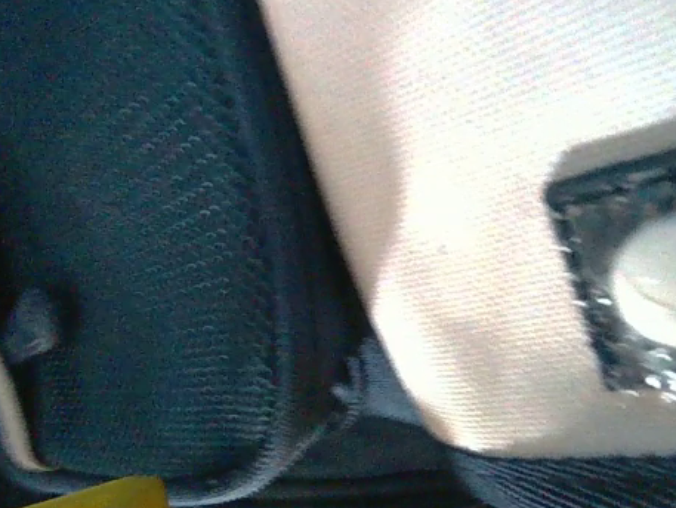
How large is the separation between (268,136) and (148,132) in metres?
0.025

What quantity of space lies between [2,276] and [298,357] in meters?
0.096

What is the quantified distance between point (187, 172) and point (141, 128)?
0.012 metres

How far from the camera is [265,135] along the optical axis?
3.26 inches

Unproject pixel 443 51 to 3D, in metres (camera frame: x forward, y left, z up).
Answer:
(0.063, -0.011, 0.022)

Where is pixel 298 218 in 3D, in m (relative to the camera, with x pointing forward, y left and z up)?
(0.085, 0.006, 0.005)

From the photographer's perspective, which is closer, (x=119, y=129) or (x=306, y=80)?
(x=306, y=80)

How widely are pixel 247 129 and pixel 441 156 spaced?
0.030 meters

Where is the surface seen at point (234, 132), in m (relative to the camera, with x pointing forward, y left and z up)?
(0.085, 0.015, 0.017)

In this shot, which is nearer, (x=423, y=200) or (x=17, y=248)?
(x=423, y=200)

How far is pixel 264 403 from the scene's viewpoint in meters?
0.090

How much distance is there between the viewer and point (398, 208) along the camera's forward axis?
0.238ft

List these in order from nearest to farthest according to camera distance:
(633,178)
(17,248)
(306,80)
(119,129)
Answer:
(633,178) < (306,80) < (119,129) < (17,248)

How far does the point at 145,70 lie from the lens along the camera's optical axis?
9.3cm

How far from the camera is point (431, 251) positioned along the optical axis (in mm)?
72

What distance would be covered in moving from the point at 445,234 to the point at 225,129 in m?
0.036

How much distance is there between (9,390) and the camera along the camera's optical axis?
0.472 ft

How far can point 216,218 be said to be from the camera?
90 millimetres

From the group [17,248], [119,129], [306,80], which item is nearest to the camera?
[306,80]

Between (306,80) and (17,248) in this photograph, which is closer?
(306,80)

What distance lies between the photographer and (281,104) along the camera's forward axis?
0.272 ft

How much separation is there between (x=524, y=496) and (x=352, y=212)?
0.043 metres

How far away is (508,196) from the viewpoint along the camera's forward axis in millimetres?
64
